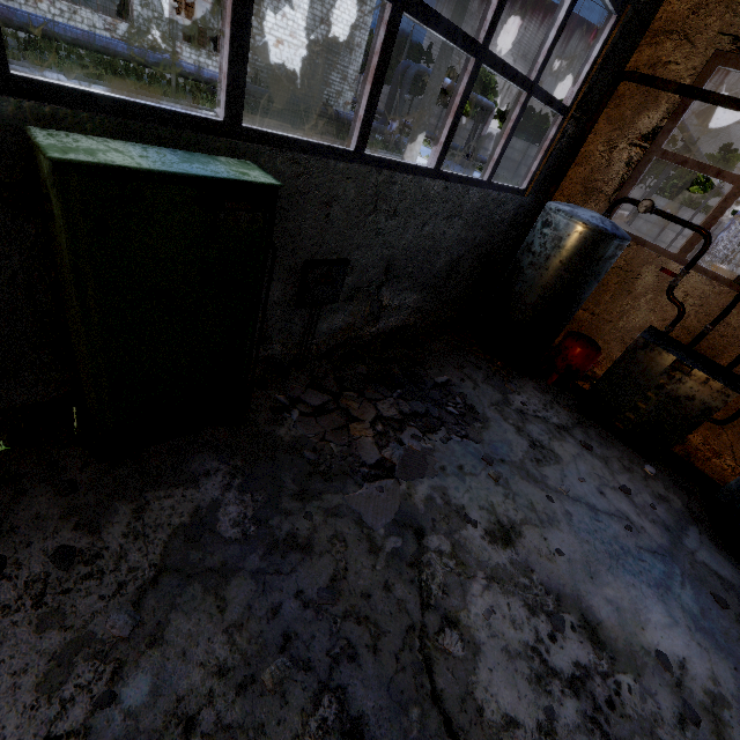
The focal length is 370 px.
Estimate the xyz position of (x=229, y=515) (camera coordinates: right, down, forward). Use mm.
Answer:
(-1241, 1282, 3268)

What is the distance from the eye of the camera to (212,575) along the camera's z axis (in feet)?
9.43

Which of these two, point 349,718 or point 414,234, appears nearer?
point 349,718

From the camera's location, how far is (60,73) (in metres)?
13.5

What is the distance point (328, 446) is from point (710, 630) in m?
4.52

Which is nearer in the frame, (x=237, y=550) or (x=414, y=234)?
(x=237, y=550)

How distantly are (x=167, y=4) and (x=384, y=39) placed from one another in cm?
2462

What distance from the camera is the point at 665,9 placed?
5.40 m

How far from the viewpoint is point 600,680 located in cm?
319

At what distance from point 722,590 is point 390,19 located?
697 cm

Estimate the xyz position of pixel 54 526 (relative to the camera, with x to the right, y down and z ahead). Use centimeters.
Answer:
(-238, 118, 279)

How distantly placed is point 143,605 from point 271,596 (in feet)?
2.87

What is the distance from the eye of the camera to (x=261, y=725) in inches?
91.8

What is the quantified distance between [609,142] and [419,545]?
23.1 ft

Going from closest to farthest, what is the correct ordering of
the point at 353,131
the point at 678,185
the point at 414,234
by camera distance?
the point at 353,131 → the point at 414,234 → the point at 678,185

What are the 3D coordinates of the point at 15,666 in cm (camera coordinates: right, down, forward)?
(-210, 176, 219)

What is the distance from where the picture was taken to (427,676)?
281 centimetres

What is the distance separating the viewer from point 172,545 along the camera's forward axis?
2945mm

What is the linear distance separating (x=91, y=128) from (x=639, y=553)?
6541 mm

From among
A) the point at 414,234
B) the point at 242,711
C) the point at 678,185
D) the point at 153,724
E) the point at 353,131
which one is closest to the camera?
the point at 153,724

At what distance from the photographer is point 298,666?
2613 millimetres

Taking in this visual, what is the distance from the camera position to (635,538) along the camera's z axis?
4.64 metres

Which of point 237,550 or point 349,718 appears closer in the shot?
point 349,718
